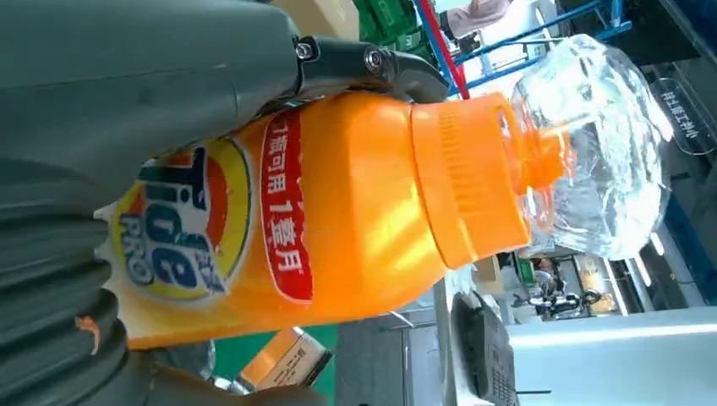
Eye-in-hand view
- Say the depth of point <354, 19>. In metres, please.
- Approx. 0.84m.
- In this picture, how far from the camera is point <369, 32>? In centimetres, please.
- Approx. 265cm.
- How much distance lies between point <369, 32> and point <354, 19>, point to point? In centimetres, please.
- Approx. 200cm.
